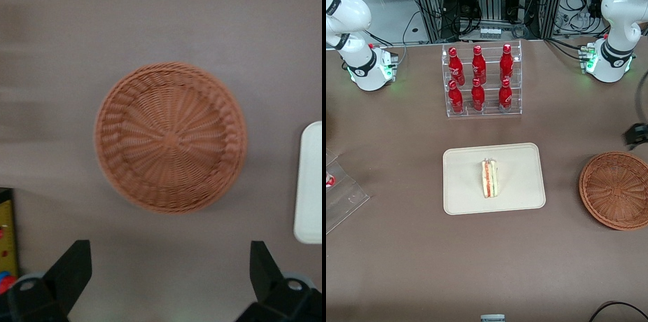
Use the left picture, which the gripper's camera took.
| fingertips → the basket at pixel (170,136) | 40.9 centimetres |
